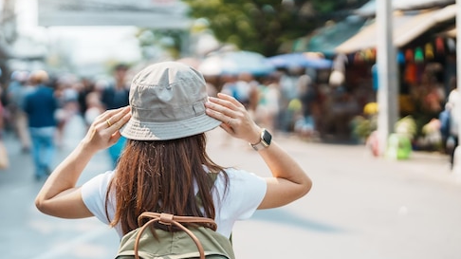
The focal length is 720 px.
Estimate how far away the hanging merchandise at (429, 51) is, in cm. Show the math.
Edge pixels: (428, 42), (429, 59)
Physical size ≈ 38.1 cm
Size in pixels = √((429 - 428)² + (59 - 42)²) = 17 px
Distance = focal length × physical size / size in pixels = 720 × 38.1 / 17 = 1613.6 cm
